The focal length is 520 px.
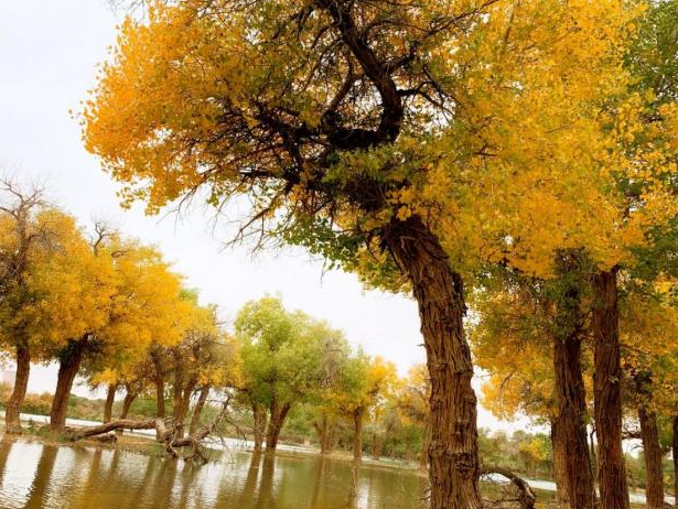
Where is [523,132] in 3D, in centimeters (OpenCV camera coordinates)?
(200, -132, 574)

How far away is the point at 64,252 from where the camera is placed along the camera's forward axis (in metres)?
18.5

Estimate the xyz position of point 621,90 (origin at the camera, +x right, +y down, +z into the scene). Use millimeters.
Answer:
(3605, -2087, 6779)

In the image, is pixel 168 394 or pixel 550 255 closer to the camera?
pixel 550 255

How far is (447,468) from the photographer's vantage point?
18.9ft

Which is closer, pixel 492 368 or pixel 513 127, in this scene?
pixel 513 127

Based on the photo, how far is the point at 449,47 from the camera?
6.26m

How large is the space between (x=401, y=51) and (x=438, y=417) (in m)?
4.42

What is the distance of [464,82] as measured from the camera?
5864 millimetres

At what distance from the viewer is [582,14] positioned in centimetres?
602

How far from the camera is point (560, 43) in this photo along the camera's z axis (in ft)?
20.7

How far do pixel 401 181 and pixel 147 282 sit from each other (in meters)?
16.9

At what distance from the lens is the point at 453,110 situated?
21.7 feet

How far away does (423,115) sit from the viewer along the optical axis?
711 cm

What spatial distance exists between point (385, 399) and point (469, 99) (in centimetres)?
3003

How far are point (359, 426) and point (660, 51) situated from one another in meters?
27.2

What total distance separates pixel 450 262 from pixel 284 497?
776 cm

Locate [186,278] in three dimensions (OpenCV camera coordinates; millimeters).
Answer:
(-8060, 1265, 27763)

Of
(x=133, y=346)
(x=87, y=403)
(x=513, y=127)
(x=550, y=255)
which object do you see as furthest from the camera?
(x=87, y=403)

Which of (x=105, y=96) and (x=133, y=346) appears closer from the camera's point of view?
(x=105, y=96)

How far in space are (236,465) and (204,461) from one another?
2.03m

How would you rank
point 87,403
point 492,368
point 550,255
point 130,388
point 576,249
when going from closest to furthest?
point 550,255 < point 576,249 < point 492,368 < point 130,388 < point 87,403

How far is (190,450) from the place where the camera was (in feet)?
63.0
